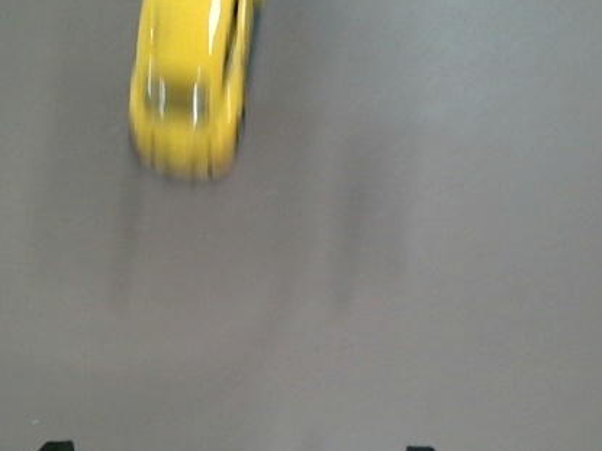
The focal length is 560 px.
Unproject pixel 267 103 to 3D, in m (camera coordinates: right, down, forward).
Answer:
(-0.015, -0.052, 0.245)

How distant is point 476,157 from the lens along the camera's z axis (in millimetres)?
242

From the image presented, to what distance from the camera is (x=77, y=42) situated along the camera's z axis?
0.248 meters

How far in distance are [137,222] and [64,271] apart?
0.038 m

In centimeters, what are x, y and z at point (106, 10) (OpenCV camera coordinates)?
(-8.6, -9.5, 24.9)

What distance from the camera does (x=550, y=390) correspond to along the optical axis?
0.233 metres

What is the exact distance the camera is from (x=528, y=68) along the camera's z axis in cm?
24.4

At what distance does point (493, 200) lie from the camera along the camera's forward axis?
24.0 centimetres

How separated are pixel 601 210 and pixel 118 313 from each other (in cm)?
20.9

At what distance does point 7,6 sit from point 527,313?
26.4 cm

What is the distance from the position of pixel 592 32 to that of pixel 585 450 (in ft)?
0.577

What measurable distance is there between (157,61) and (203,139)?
32mm

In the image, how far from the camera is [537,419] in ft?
0.762

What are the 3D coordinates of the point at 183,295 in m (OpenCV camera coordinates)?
(-0.050, 0.030, 0.238)

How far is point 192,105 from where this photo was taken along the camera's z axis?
8.00 inches

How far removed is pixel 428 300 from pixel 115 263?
13.5 centimetres

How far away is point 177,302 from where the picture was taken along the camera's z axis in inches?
9.36

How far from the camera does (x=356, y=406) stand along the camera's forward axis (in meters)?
0.234
